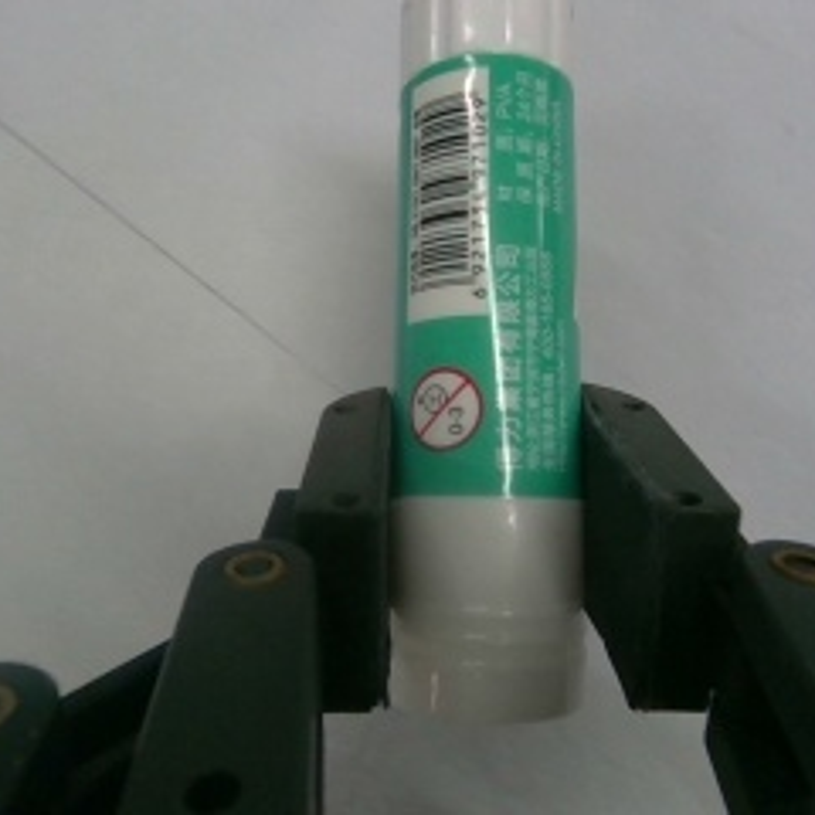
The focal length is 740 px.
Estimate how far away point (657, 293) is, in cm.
14.2
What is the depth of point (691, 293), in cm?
14.1
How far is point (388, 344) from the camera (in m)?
0.144
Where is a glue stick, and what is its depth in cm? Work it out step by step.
Position in the image: (490, 497)
Edges: (399, 361), (575, 361)
Apparent size = 575 - 399 = 176 px
Physical size ≈ 1.9 cm
Distance = focal length · physical size / apparent size = 740 · 1.9 / 176 = 8.0 cm
